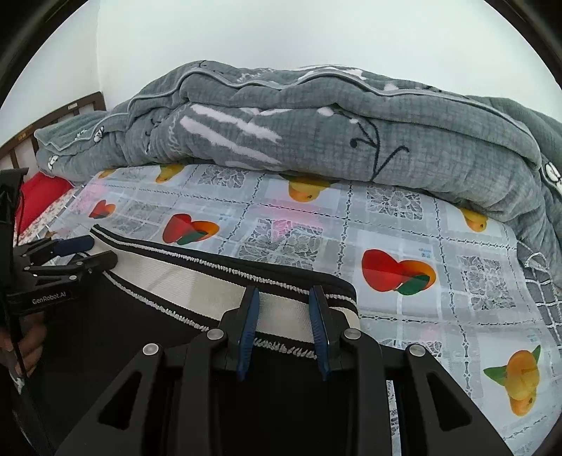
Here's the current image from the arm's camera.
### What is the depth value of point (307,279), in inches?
5.3 inches, roughly.

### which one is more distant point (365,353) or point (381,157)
Farther: point (381,157)

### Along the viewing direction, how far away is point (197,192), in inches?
11.6 inches, roughly.

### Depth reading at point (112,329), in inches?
The depth is 4.6 inches.

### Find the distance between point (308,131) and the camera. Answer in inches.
About 9.1 inches.

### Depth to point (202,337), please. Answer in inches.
Maybe 2.9 inches.

